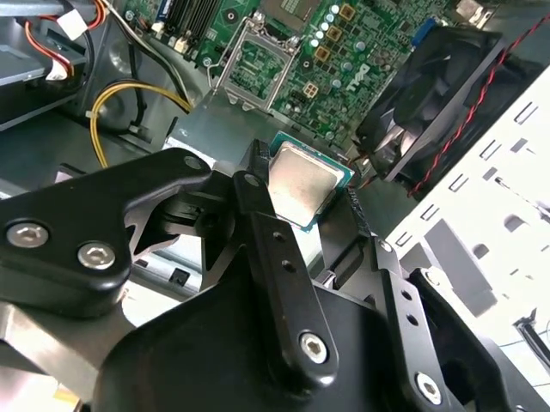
The depth of pixel (284, 76) is 11.8 inches.
The estimated depth of pixel (412, 291) from the camera is 3.9 inches.
Pixel (452, 266) sits 12.9 inches from the camera.
Of pixel (524, 166) and pixel (212, 51), the shallower in depth is pixel (212, 51).
